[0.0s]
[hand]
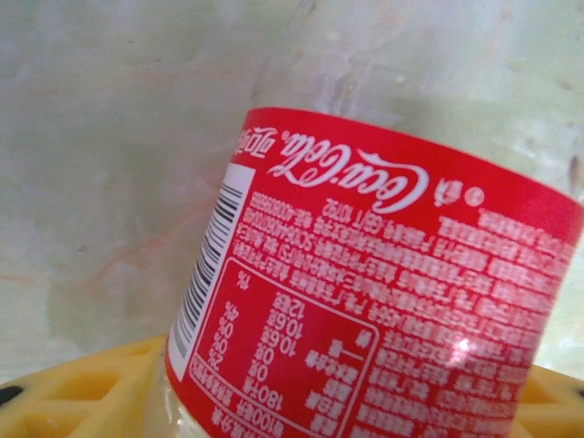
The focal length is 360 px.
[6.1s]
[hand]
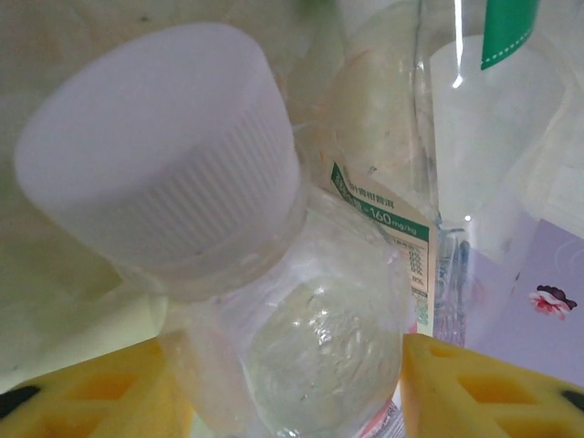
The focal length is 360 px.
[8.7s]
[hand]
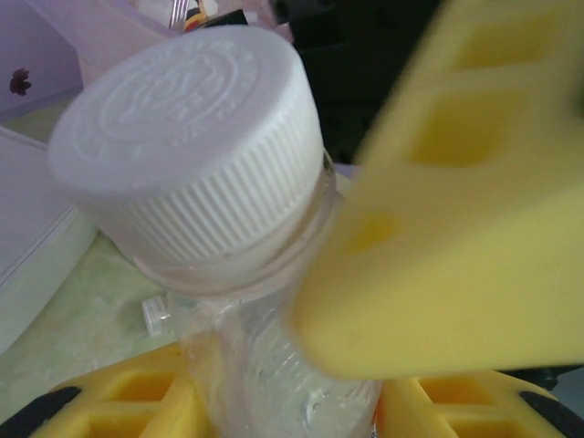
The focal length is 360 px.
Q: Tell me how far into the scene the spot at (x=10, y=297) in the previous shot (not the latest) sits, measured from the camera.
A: 2.9 inches
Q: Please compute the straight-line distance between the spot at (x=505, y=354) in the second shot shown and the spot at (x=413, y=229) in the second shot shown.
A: 18.6 inches
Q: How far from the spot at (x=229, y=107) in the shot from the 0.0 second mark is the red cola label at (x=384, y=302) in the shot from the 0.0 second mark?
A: 2.6 inches
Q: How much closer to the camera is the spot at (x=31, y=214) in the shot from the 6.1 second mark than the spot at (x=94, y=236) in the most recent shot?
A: 14.2 inches
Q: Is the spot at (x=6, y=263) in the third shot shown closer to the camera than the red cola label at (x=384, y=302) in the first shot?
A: No
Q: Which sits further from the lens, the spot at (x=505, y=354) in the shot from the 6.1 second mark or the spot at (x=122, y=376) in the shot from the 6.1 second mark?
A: The spot at (x=505, y=354) in the shot from the 6.1 second mark
